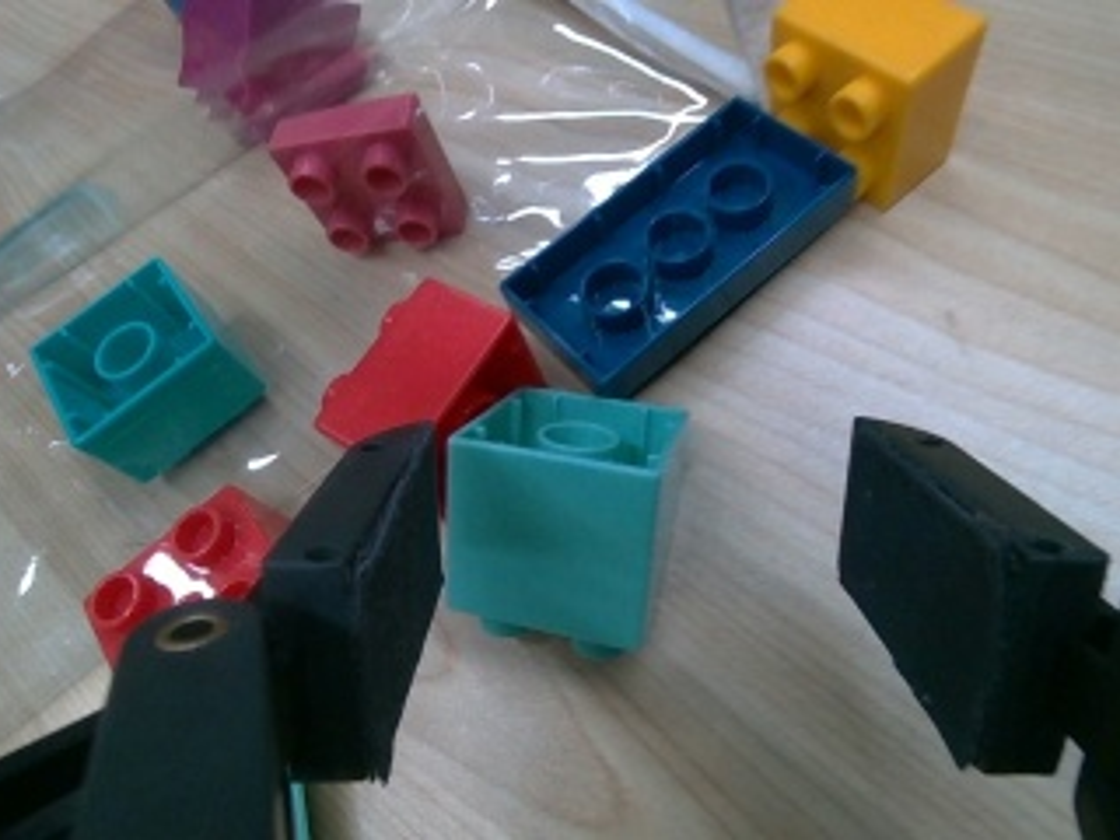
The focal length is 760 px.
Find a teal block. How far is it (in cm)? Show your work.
Location: (152, 379)
Edge pixels: (68, 430), (218, 322)
Size in the image = sqrt((218 - 68)^2 + (430 - 322)^2) = 185 px
True size: about 3.4 cm
Depth = focal length * true size / size in the image = 760 * 3.4 / 185 = 14.0 cm
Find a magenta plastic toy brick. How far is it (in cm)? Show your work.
Location: (358, 152)
Edge pixels: (337, 110), (401, 238)
Size in the image = sqrt((401 - 337)^2 + (238 - 110)^2) = 143 px
True size: about 2.8 cm
Depth = focal length * true size / size in the image = 760 * 2.8 / 143 = 14.9 cm
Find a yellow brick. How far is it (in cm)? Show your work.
Location: (869, 71)
Edge pixels: (768, 62), (957, 117)
Size in the image = sqrt((957 - 768)^2 + (117 - 62)^2) = 197 px
True size: about 3.6 cm
Depth = focal length * true size / size in the image = 760 * 3.6 / 197 = 13.9 cm
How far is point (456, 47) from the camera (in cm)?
20.1
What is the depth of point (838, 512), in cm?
12.7
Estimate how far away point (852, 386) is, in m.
0.136
